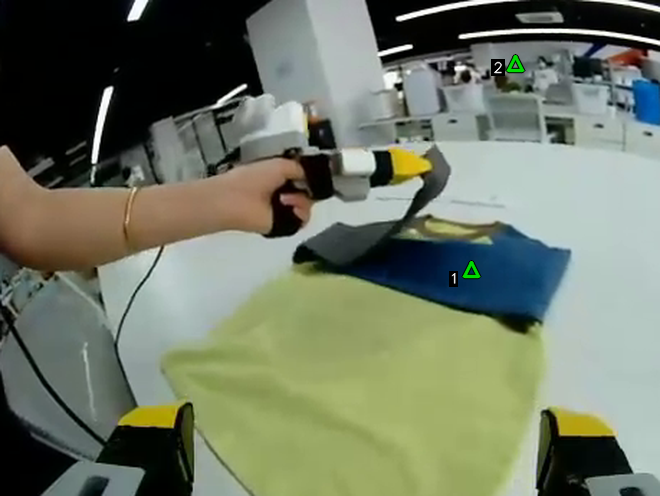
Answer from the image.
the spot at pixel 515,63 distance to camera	4.686 m
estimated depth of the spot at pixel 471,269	0.315 m
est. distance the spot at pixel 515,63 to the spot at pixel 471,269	6.940 m
